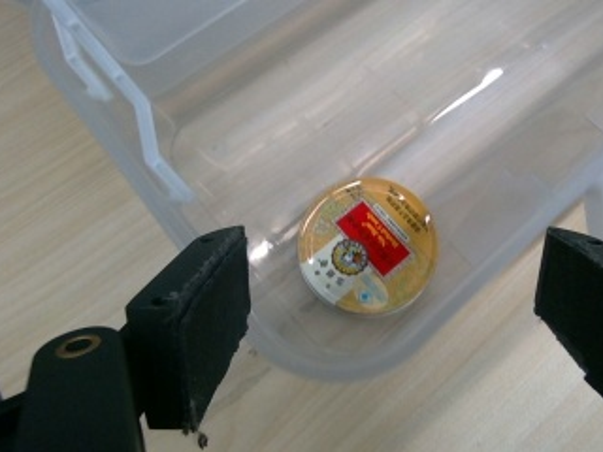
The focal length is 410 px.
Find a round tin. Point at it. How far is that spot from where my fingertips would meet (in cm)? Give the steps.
Where the fingertips would meet: at (395, 249), depth ≈ 11.2 cm
Round tin: at (368, 245), depth ≈ 20.9 cm
Ahead = object depth - fingertip depth = 20.9 - 11.2 = 9.7 cm
Right of the fingertips ≈ -0.4 cm
Down from the fingertips ≈ 0.4 cm
Straight-line distance = sqrt(ahead^2 + right^2 + down^2) = sqrt(9.7^2 + (-0.4)^2 + 0.4^2) = 9.7 cm
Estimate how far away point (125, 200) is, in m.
0.234
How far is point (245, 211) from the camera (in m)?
0.232
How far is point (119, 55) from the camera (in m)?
0.262
